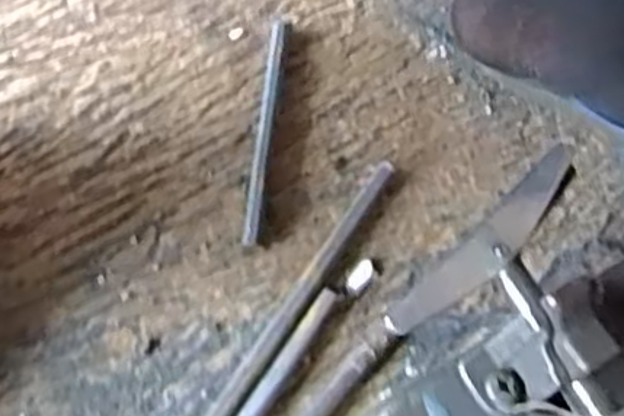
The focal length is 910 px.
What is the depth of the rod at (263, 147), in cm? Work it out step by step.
Edges: (280, 18), (248, 250)
True size ≈ 14.3 cm
Size in the image = √((280 − 248)² + (250 − 18)²) = 234 px
Depth = focal length × true size ÷ size in the image = 910 × 14.3 ÷ 234 = 55.6 cm
